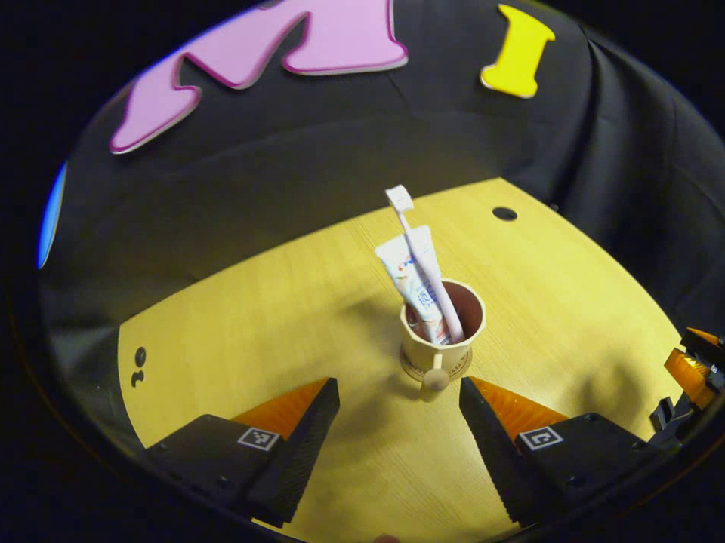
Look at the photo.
Depth reading at pixel (522, 122)?
291 mm
Looking at this photo, what's the depth of the coaster near (411, 369)?
238 mm
Say whether pixel (400, 260) sits closer to the lens than pixel (242, 324) does. Write 1 for yes and 0 for no.
1
Find the depth of pixel (496, 418).
79 mm
If you stretched a string from pixel (496, 418) straight to the coaster near (411, 369), how long would it be?
165 mm
Going by depth from the camera, is pixel (516, 298) the nearer one relative to pixel (489, 450)? Write 1 for yes and 0 for no.
0
